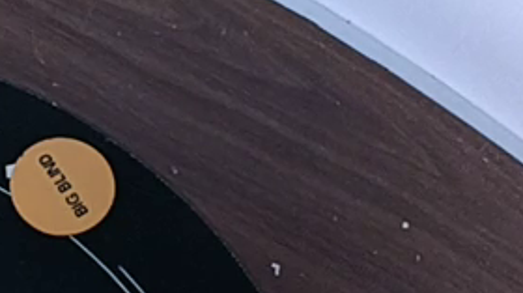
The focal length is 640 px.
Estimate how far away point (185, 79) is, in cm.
33.4
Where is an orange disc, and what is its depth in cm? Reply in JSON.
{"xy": [60, 183], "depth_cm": 28.5}
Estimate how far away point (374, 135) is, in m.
0.362
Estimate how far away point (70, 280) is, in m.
0.274
